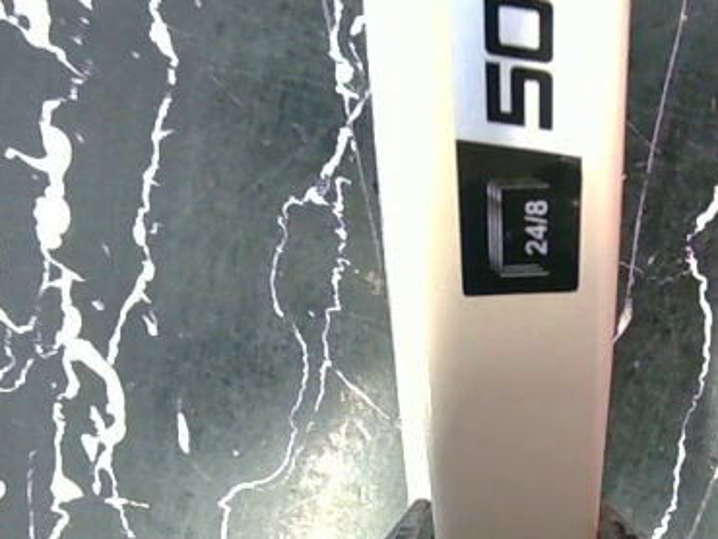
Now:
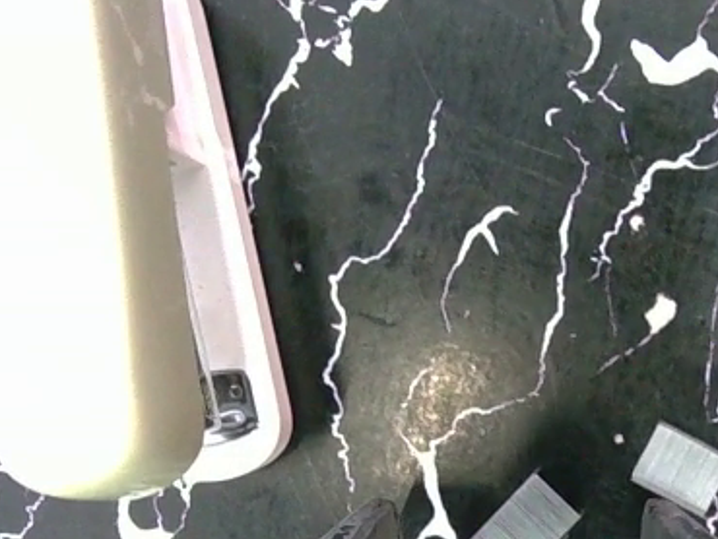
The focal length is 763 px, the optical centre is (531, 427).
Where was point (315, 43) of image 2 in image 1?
out of view
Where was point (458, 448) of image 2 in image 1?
out of view
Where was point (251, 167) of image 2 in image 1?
out of view
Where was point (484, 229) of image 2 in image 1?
out of view
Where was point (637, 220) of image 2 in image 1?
out of view
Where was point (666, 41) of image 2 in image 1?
out of view
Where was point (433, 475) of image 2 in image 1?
out of view
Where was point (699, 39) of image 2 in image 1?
out of view
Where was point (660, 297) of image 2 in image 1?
out of view
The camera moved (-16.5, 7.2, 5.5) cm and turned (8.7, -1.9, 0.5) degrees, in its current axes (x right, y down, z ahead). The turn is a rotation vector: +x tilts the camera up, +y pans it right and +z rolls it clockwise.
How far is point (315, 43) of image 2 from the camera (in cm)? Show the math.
Same point in image 1: out of view, so can't triangulate
Depth by eye ~ 15.5 cm
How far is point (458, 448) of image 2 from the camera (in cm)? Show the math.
Same point in image 1: out of view, so can't triangulate
Depth by eye ~ 15.8 cm
